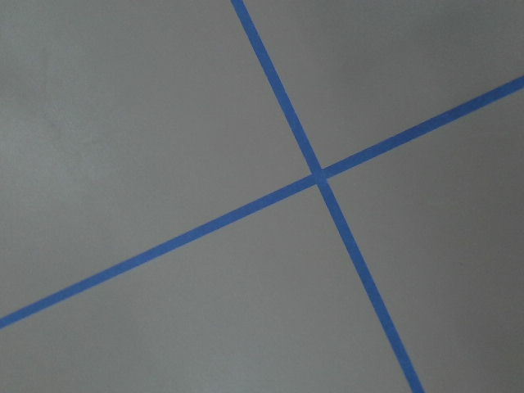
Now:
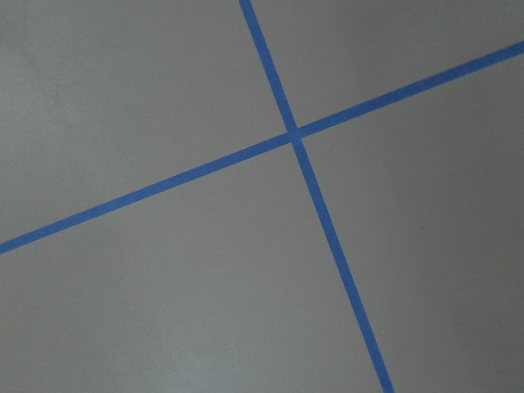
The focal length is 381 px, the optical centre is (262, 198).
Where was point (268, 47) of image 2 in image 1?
[285, 92]
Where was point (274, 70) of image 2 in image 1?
[294, 113]
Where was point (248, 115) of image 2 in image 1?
[270, 160]
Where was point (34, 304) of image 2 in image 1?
[61, 368]
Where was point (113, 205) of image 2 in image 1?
[138, 260]
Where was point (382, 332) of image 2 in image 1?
[429, 377]
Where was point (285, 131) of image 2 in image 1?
[309, 173]
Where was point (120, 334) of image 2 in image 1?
out of view
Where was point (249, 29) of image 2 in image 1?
[265, 76]
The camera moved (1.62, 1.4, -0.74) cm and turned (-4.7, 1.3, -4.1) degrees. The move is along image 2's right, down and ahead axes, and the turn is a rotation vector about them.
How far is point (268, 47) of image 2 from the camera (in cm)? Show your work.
Same point in image 1: (285, 92)
Lens distortion: small
Without the rotation = (285, 92) rotated by (4.7, -1.3, 4.1) degrees = (286, 59)
Parallax in x = 286 - 268 = 18 px
Pixels from centre = 286 - 262 = 24 px
Depth = (focal length * move right - pixels from centre * move ahead) / parallax = (381 * 1.62 - 24 * (-0.74)) / 18 = (617.22 - (-17.76)) / 18 = 634.98 / 18 = 35.3 cm
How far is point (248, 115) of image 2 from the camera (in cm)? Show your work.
Same point in image 1: (270, 160)
Lens distortion: small
Without the rotation = (270, 160) rotated by (4.7, -1.3, 4.1) degrees = (265, 129)
Parallax in x = 265 - 248 = 17 px
Pixels from centre = 265 - 262 = 3 px
Depth = (focal length * move right - pixels from centre * move ahead) / parallax = (381 * 1.62 - 3 * (-0.74)) / 17 = (617.22 - (-2.22)) / 17 = 619.44 / 17 = 36.4 cm
